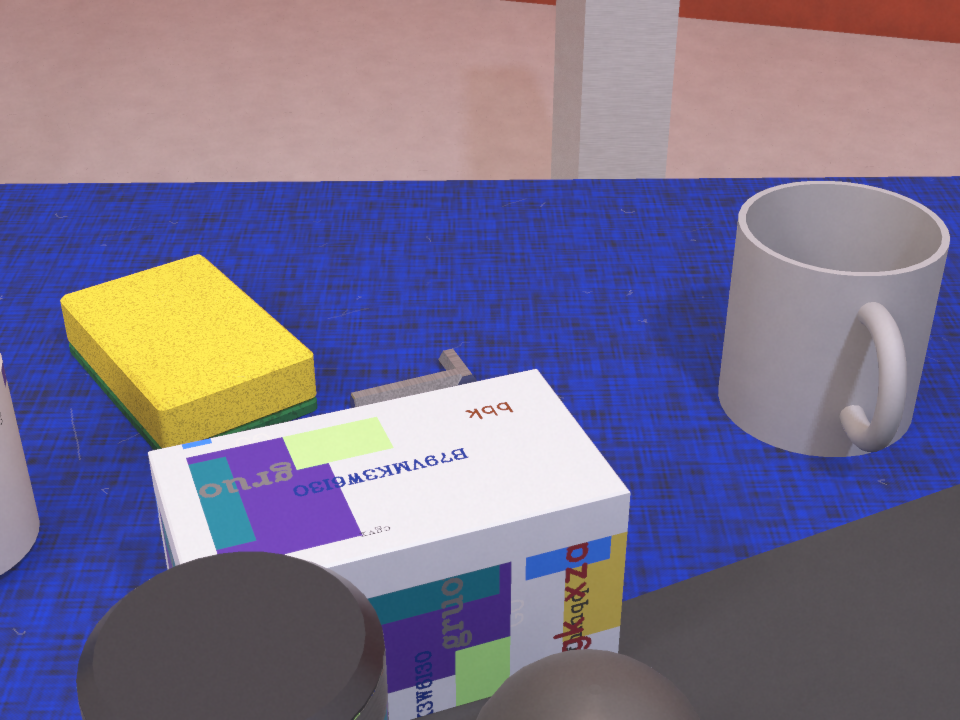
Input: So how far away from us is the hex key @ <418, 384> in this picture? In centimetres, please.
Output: 58.1 centimetres, roughly.
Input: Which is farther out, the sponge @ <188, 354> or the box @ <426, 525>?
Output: The more distant is the sponge.
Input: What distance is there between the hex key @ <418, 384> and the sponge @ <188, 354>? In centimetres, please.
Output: Roughly 9.8 centimetres in a straight line.
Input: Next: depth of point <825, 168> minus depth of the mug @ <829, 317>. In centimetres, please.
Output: 202.9 centimetres, approximately.
